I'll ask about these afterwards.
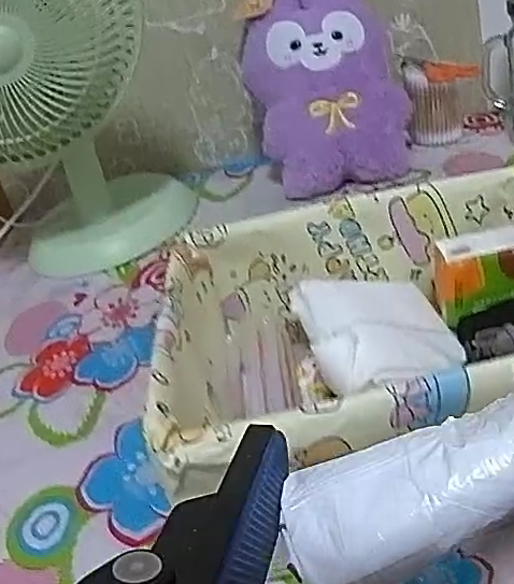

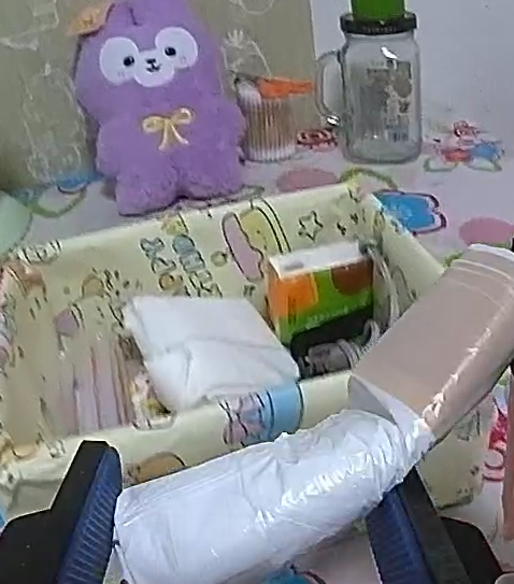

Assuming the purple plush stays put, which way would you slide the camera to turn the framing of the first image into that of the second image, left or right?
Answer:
right
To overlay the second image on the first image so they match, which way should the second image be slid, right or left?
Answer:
right
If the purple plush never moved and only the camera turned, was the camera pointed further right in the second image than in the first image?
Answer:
yes
